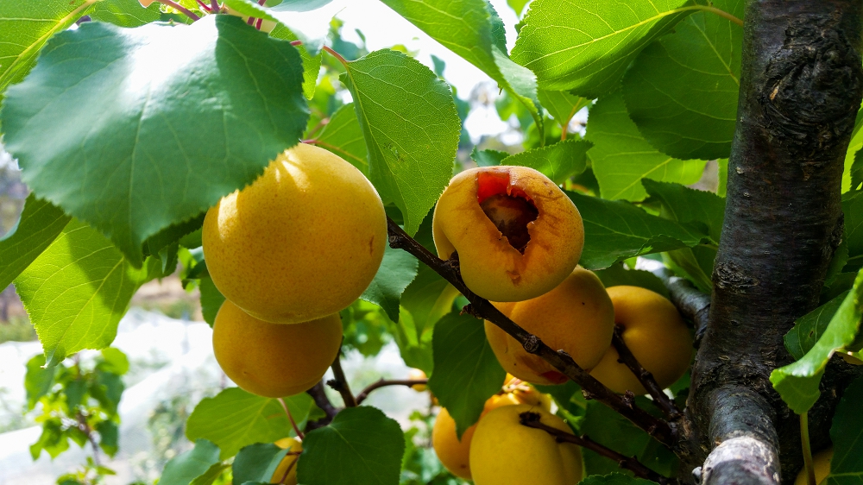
Which sits in front relative to the camera, the ripe yellow fruit seen at <296, 238> or the damaged apricot seen at <508, 232>?
The ripe yellow fruit is in front.
Is the breadth of the damaged apricot seen at <508, 232> smaller than 110 mm?
yes
Please check if the ripe yellow fruit seen at <296, 238>'s width goes beyond 80 mm.
no
Tell me how far into the scene the green leaf seen at <405, 129> sits, measured from the camera. Use millimetres.
Around 236 mm.
